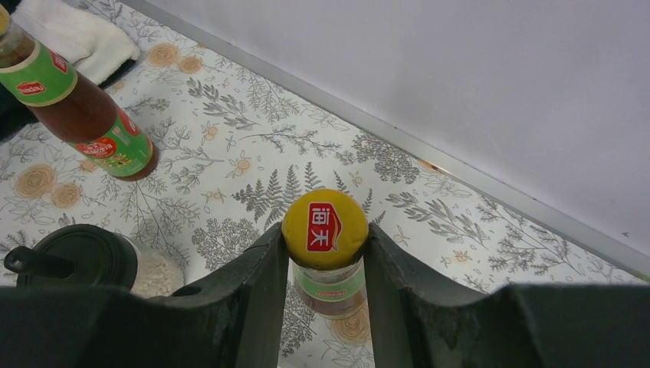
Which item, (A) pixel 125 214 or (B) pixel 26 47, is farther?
(A) pixel 125 214

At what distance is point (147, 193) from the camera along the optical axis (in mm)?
344

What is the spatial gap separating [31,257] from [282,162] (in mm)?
224

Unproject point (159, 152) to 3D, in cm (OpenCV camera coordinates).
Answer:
(-18.6, -3.9, 36.3)

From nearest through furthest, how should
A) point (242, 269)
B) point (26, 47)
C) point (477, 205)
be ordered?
point (242, 269) < point (26, 47) < point (477, 205)

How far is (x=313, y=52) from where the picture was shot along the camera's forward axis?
0.365 metres

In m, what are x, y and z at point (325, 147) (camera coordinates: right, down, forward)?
(-0.003, -0.045, 0.369)

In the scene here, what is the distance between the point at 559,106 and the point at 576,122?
0.020 m

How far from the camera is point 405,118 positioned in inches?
14.72

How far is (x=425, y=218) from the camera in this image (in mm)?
339

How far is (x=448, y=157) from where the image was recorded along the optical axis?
37.2 cm

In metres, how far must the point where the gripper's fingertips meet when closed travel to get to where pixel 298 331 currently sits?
0.186

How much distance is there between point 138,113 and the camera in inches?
15.04

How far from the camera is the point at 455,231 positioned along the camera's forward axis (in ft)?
1.099

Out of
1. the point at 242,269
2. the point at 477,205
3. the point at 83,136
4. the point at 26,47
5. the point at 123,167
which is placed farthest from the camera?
the point at 477,205

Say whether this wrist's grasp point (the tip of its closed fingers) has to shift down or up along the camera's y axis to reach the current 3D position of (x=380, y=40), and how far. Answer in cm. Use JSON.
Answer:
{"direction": "up", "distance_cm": 15.2}

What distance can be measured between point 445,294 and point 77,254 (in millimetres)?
235

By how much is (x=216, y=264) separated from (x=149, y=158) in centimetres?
13.1

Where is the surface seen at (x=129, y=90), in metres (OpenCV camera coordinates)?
(-0.239, -0.118, 0.395)

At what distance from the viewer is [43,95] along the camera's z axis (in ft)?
0.746

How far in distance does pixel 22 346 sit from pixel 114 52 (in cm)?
46.0

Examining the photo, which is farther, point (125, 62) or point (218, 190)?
point (125, 62)

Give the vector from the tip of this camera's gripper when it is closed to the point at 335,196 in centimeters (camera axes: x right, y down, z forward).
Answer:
(0.4, -1.5, -2.1)

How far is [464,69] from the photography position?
276 millimetres

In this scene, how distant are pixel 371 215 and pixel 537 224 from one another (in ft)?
0.572

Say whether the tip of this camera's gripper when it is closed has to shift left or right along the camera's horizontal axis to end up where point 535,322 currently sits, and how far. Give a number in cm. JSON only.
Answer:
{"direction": "right", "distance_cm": 2.0}

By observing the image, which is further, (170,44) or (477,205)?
(170,44)
